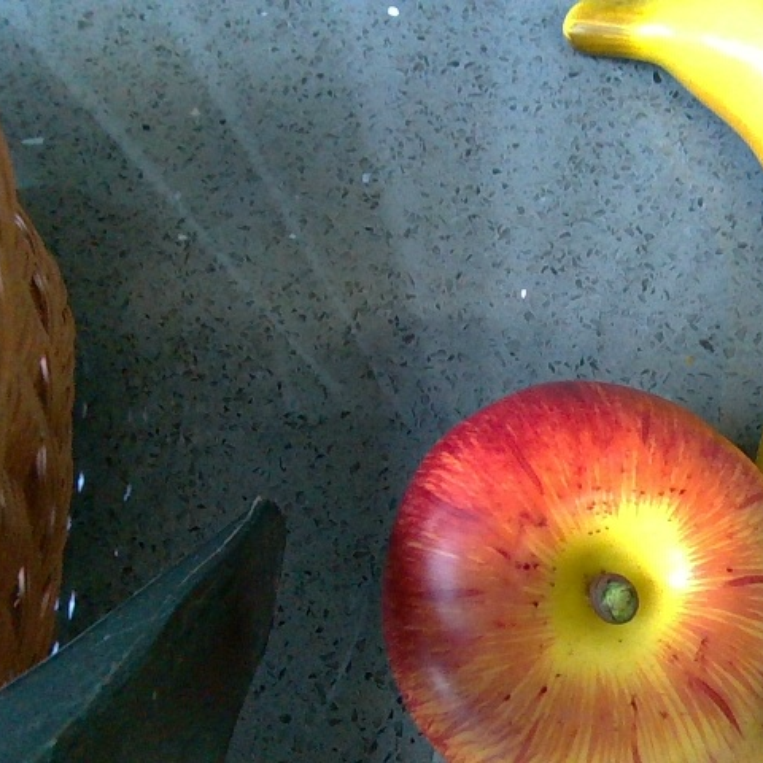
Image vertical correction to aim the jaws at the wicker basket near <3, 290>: up
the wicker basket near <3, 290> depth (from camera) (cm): 9.8
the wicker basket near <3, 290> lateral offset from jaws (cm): 8.3 to the left
